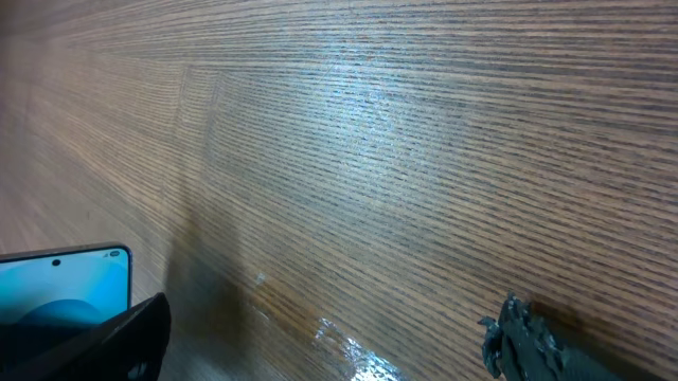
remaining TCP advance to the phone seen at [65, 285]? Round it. Roughly 0.04 m ahead of the tips.
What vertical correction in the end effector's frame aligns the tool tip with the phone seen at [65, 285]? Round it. It's 0.03 m down.
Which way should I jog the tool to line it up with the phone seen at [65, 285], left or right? It's left for the phone seen at [65, 285].
